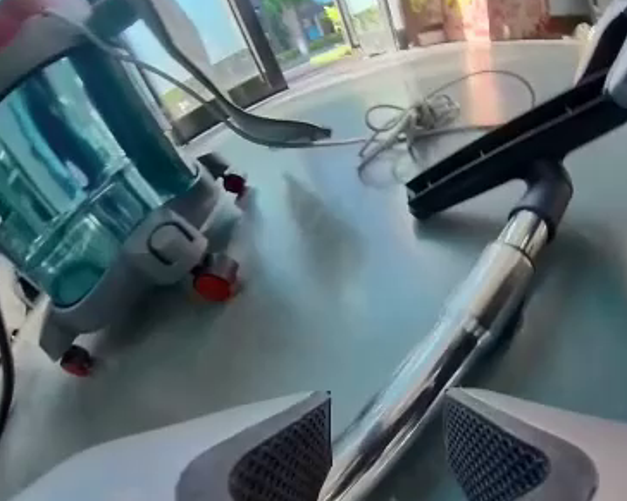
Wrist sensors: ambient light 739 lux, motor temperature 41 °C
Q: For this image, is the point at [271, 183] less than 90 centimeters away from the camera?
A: Yes.
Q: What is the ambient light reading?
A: The ambient light reading is 739 lux.
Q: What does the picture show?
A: A gripper's two jaws are around a shiny metal tube with a black floor nozzle, near a wheeled machine with a clear bluish tank and a tangled cord on a smooth floor.
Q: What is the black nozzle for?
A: Vacuuming floors
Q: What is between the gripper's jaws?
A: A shiny metal tube
